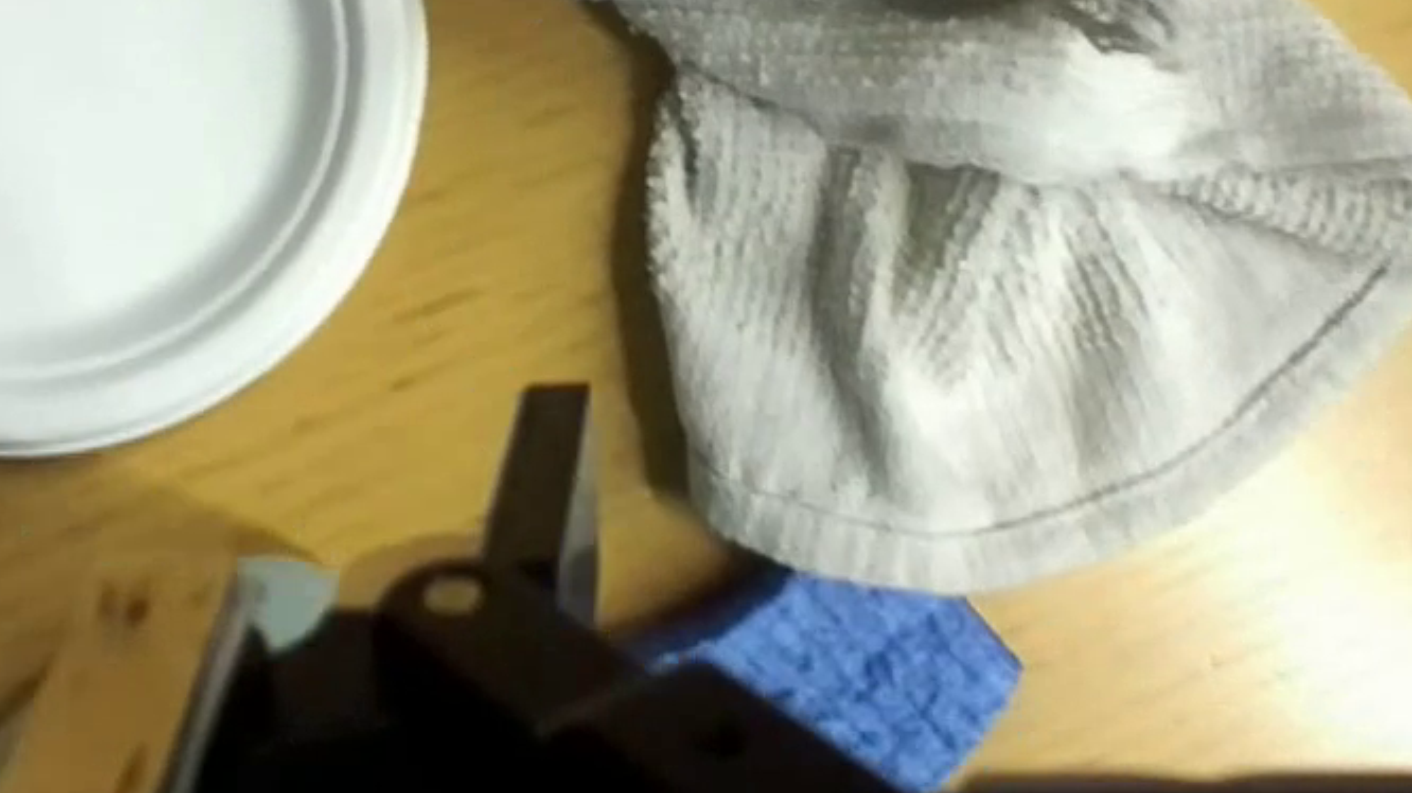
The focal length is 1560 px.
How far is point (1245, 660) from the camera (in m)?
0.389
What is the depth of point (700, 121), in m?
0.356
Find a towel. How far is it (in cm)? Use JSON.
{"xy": [883, 662], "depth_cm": 37.0}
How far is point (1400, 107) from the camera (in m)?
0.352
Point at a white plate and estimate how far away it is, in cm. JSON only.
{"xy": [7, 32], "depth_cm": 34.2}
